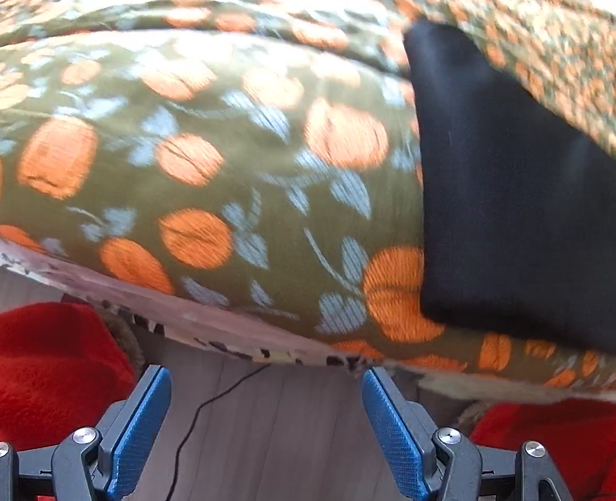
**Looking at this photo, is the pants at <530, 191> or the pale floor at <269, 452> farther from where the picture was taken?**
The pale floor

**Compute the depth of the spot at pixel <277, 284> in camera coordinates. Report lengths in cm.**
14.0 centimetres

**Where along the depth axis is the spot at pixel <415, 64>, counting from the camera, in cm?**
20.3 centimetres

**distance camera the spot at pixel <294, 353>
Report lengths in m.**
0.300 metres

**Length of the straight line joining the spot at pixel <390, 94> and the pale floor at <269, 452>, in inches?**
22.7 inches

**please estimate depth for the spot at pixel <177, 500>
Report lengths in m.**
0.424 metres

